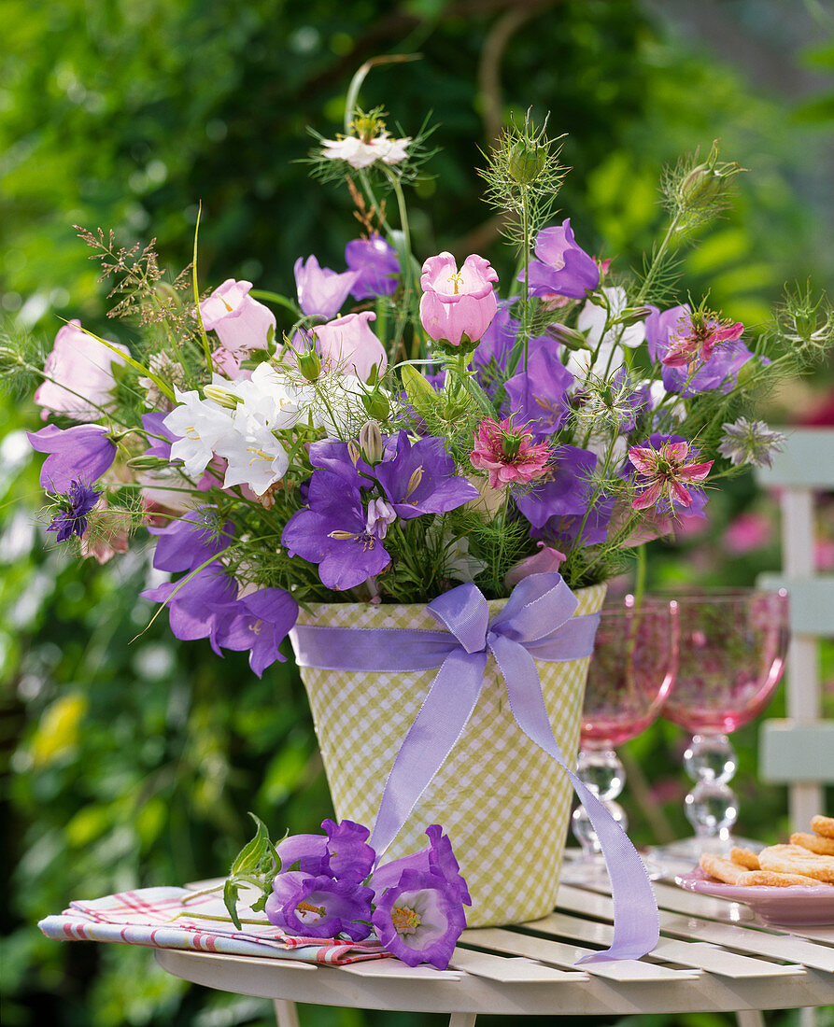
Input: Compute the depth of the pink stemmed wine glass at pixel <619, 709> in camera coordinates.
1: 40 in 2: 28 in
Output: 1
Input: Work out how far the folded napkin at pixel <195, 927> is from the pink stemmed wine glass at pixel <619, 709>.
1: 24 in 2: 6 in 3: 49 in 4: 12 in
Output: 4
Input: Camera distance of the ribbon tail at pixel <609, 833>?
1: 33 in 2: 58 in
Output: 1
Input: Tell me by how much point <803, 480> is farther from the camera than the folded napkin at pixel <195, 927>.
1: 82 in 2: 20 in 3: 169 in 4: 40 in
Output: 2
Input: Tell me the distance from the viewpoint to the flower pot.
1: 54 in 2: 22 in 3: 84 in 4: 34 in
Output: 4
